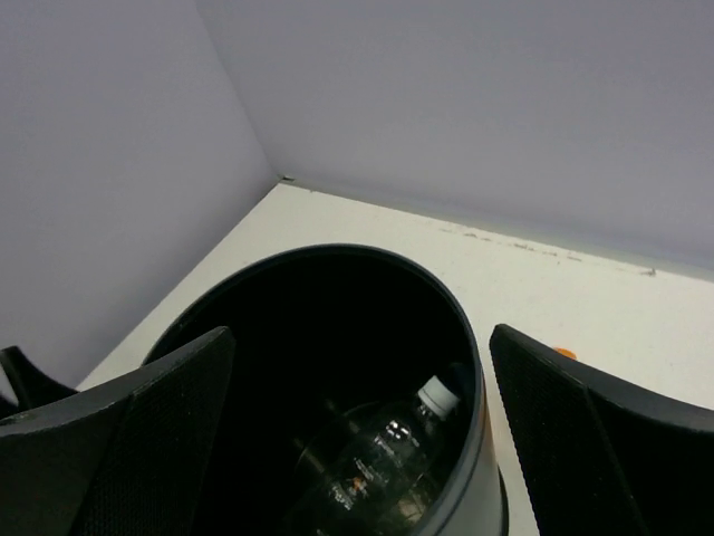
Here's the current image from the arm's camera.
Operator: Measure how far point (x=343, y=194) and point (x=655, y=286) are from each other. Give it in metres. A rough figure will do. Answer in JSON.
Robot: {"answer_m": 0.51}
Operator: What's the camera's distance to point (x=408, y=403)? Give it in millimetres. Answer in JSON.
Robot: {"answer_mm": 384}
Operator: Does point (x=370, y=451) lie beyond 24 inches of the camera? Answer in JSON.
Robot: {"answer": false}
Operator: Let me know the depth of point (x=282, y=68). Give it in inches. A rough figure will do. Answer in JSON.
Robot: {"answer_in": 27}
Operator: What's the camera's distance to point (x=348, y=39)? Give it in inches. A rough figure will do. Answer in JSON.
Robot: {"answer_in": 23}
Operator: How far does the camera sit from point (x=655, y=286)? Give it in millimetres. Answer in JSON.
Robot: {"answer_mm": 515}
